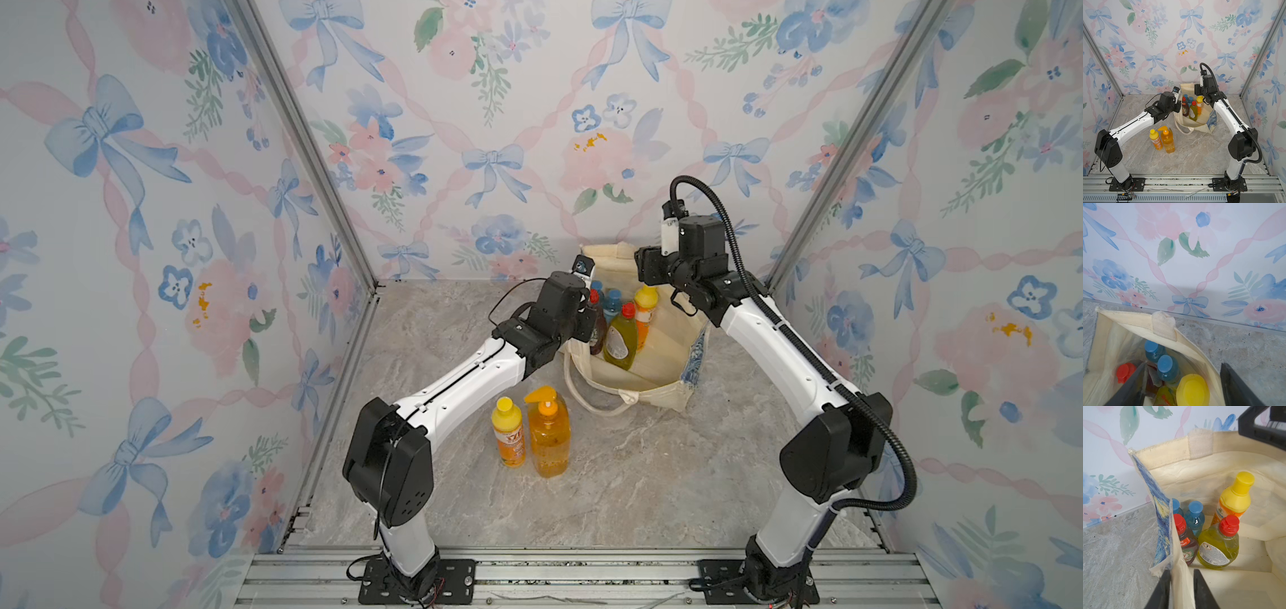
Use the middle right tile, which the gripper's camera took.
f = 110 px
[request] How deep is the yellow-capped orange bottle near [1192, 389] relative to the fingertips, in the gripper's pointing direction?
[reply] Still 27 mm.
